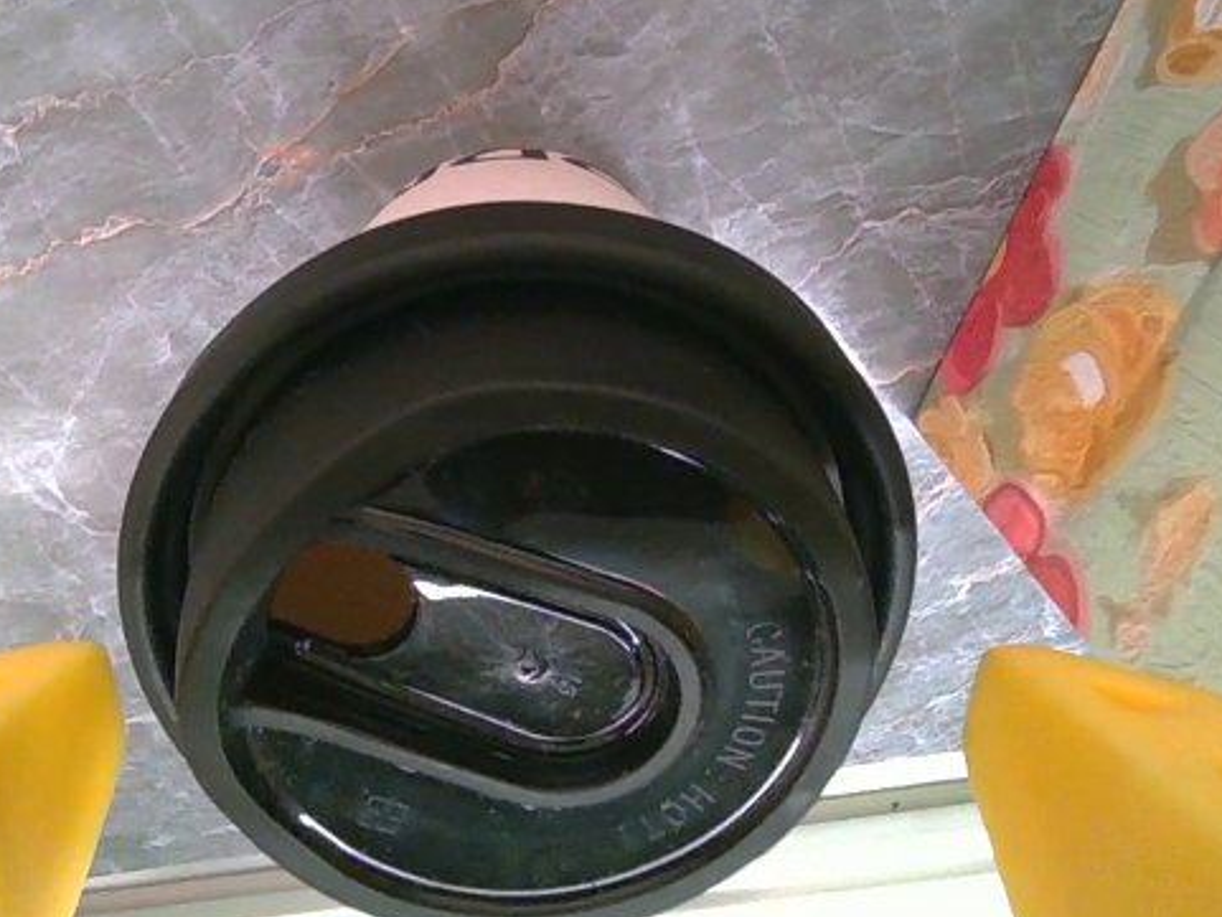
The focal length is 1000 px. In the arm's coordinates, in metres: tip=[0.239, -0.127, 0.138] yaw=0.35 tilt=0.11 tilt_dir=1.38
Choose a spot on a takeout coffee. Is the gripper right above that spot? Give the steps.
Takeout coffee: pixel (519, 598)
Where the gripper would land: (537, 633)
Error right in the picture ~ -0.002 m
Error up in the picture ~ 0.005 m
Picture right, in the arm's axes = (cos(yaw), sin(yaw)) = (cos(0.35), sin(0.35)) = (0.939, 0.343)
Picture up, in the arm's axes = (-sin(yaw), cos(yaw)) = (-0.343, 0.939)
Move = error right * picture right + error up * picture up = -0.002 * (0.939, 0.343) + 0.005 * (-0.343, 0.939) = (-0.004, 0.004) m
New position = tip + move = (0.239, -0.127) + (-0.004, 0.004) = (0.235, -0.123) m
Distance to move = sqrt((-0.004)**2 + 0.004**2) = 0.006 m
Lined up (within 0.02 m)? 0.006 < 0.02, so yes
